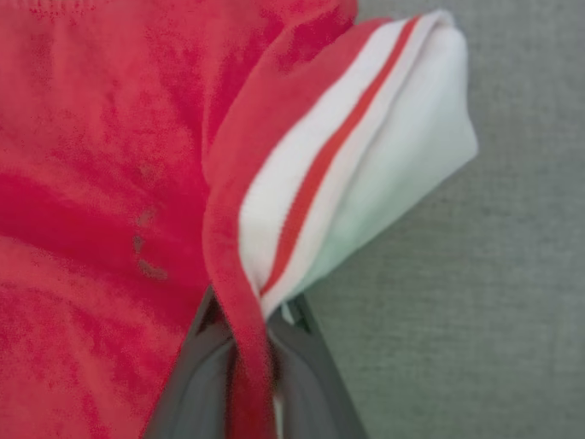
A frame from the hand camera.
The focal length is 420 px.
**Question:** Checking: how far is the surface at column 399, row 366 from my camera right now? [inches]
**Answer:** 5 in

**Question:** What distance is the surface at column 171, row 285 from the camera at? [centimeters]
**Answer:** 12 cm

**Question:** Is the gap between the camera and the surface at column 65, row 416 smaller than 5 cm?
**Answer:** no

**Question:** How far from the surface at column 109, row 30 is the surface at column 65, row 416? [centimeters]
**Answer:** 13 cm

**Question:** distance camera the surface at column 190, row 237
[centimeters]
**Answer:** 12 cm

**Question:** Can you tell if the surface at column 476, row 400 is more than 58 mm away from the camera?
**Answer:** yes

